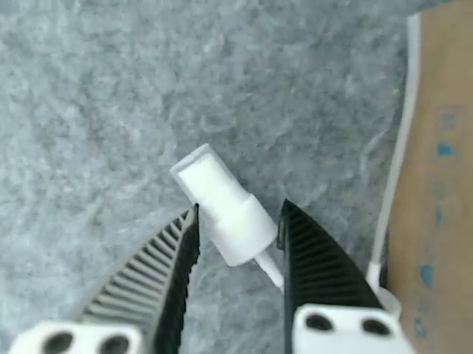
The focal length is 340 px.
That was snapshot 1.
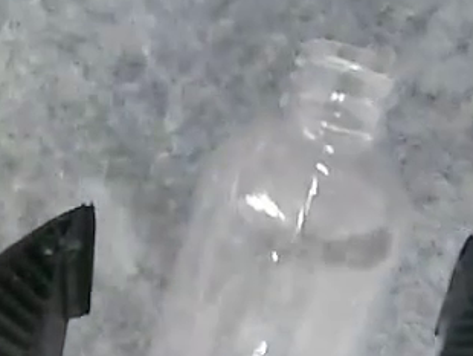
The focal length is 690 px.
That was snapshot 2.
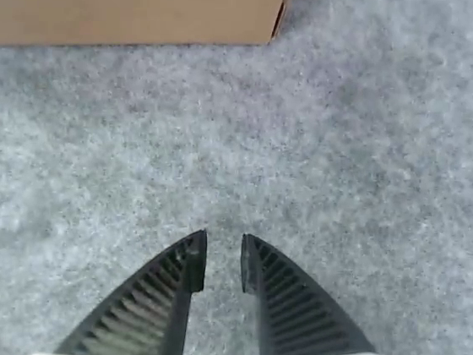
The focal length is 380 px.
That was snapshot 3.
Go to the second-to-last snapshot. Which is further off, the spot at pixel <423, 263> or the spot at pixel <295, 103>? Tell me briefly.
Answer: The spot at pixel <423, 263> is more distant.
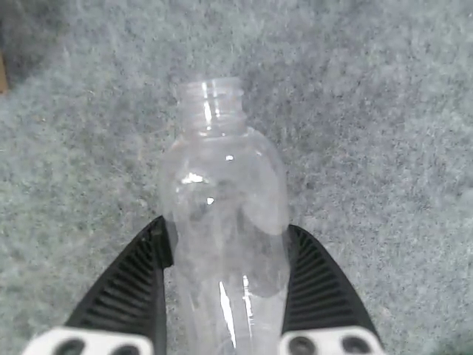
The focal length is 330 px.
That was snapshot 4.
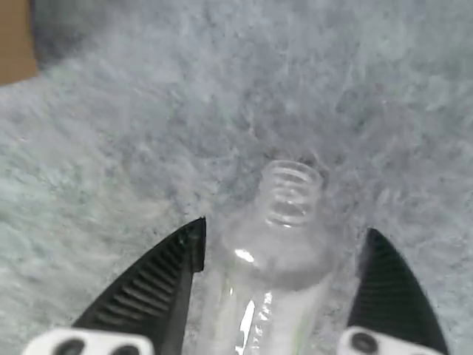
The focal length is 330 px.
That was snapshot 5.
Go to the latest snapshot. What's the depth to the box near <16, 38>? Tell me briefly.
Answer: Estimated at 0.103 m.
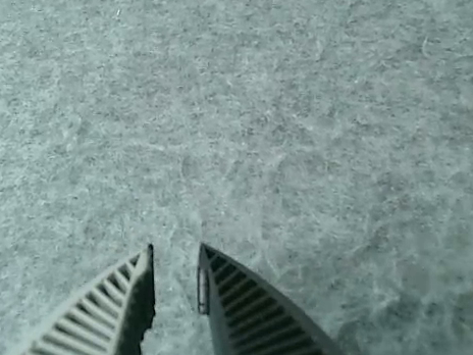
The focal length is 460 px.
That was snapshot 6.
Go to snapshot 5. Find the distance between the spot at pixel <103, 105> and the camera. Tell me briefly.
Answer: About 0.123 m.
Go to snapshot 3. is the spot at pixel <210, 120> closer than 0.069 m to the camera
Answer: No.
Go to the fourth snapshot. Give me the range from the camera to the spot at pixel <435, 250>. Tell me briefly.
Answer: 0.209 m.
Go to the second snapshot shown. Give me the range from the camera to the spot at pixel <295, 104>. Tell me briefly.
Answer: About 0.156 m from the camera.
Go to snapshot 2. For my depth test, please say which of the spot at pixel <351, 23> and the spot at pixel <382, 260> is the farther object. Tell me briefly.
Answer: Farther: the spot at pixel <382, 260>
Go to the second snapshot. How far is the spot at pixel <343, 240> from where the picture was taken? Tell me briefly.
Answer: Somewhere near 0.175 m.
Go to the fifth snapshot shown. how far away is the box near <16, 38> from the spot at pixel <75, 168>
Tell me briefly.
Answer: I get 0.050 m.
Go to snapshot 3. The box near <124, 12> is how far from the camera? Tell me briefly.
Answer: Roughly 0.158 m.
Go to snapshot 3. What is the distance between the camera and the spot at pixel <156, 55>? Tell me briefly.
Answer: About 0.176 m.
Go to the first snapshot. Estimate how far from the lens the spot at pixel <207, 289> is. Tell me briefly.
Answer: About 0.132 m from the camera.
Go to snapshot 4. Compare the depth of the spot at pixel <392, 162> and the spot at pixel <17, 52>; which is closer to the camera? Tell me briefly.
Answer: Going with the spot at pixel <17, 52>.
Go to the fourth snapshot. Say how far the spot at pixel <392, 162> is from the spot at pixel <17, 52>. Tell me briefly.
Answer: About 0.202 m.
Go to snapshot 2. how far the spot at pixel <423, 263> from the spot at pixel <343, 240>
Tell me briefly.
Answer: About 0.022 m apart.
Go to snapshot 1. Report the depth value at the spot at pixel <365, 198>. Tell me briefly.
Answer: About 0.139 m.
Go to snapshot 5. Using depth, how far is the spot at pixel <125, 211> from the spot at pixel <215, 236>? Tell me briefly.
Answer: Somewhere around 0.039 m.
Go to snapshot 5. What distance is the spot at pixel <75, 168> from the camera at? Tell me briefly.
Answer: 0.134 m or so.
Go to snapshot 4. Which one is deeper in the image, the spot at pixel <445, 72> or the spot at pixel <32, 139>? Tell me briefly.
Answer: The spot at pixel <445, 72> is the more distant one.
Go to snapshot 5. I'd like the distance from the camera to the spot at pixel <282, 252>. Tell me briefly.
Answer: The depth is 0.139 m.
